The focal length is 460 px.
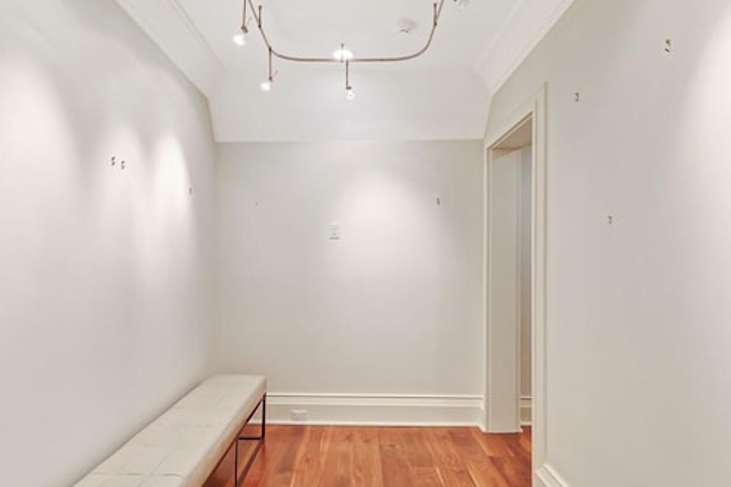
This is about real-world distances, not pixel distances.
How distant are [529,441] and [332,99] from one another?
2.95 m

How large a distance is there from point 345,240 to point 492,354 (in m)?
1.44

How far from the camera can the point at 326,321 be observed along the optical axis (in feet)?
12.2

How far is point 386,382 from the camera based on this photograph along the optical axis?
3.71 m

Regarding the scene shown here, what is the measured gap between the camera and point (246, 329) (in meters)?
3.70

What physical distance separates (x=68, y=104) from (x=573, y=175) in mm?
2145

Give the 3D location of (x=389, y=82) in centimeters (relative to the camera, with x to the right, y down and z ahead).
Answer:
(18, -122, 348)

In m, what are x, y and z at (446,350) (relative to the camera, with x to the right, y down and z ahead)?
(0.64, 0.86, 3.73)

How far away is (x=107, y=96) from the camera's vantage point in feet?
6.42

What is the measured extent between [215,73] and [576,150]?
8.04ft

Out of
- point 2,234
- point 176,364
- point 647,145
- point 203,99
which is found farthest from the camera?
point 203,99

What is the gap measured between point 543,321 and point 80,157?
2312 mm

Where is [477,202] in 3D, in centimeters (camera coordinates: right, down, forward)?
(90, -34, 377)

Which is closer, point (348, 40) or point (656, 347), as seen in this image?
point (656, 347)

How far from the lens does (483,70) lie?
3.31 m

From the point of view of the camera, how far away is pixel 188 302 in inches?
119

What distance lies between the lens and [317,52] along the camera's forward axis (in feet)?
9.96

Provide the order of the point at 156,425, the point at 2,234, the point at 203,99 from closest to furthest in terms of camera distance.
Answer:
the point at 2,234 < the point at 156,425 < the point at 203,99

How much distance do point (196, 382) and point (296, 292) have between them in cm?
104

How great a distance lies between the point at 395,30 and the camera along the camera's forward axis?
9.09ft

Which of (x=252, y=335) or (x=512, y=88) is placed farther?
(x=252, y=335)

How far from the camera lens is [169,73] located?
266 centimetres

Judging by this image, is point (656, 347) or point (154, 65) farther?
point (154, 65)
